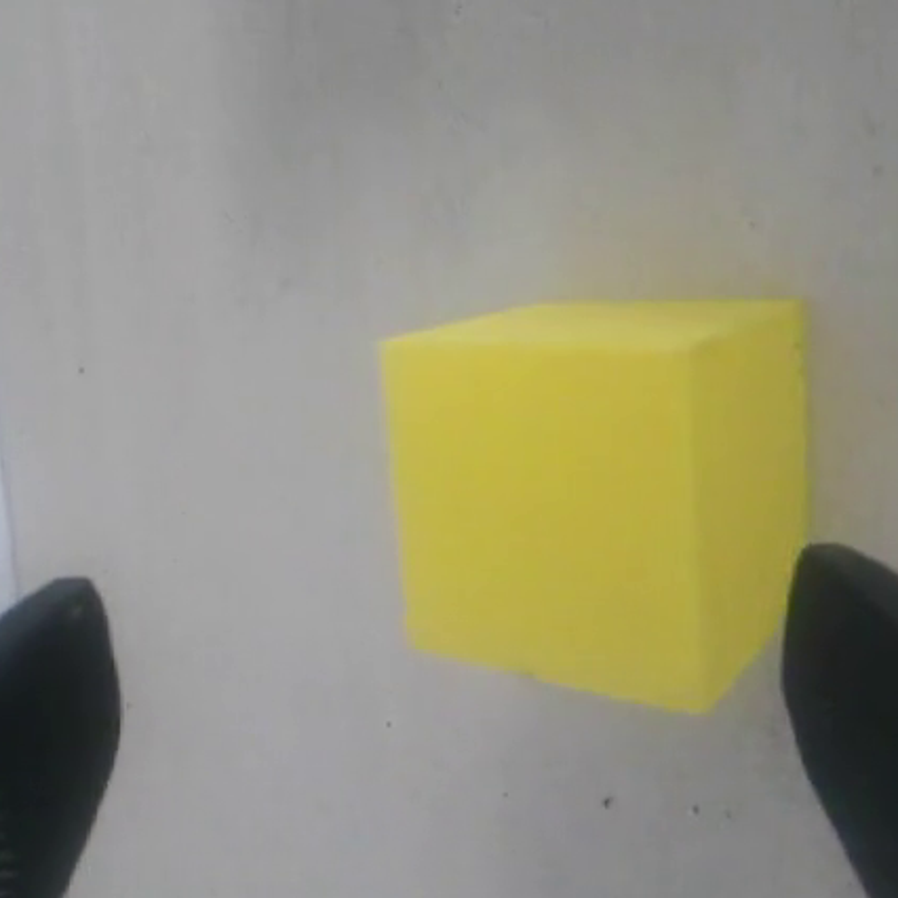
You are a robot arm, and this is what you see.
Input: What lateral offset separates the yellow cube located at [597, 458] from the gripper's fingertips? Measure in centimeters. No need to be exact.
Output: 3 centimeters to the right
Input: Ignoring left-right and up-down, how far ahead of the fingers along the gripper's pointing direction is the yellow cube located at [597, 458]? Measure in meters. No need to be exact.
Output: about 0.05 meters
